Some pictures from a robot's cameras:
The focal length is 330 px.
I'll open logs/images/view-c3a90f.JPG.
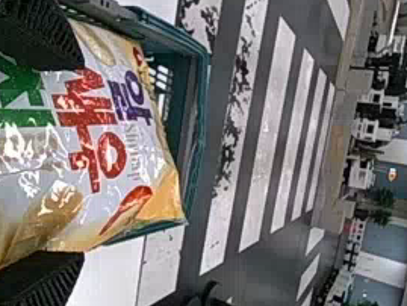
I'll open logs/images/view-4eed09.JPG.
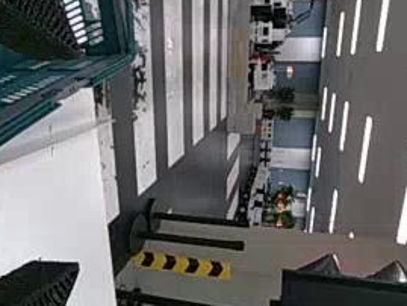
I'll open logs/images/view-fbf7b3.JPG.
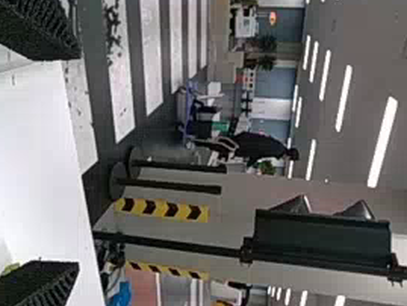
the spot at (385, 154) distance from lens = 3.98 m
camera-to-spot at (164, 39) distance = 3.73 m
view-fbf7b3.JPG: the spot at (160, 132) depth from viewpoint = 3.92 m
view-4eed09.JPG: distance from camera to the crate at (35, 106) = 0.30 m
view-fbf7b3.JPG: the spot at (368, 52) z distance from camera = 5.03 m
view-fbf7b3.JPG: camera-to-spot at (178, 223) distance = 2.77 m
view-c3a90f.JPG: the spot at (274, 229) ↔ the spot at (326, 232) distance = 4.90 m
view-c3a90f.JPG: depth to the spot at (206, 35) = 2.02 m
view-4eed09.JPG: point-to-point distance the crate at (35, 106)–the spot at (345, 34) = 10.08 m
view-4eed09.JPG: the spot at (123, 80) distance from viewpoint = 2.33 m
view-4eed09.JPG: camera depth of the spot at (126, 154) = 2.46 m
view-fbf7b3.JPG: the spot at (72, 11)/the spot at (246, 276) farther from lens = the spot at (246, 276)
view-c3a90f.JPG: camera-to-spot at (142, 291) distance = 1.91 m
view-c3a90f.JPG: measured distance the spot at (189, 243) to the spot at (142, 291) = 0.50 m
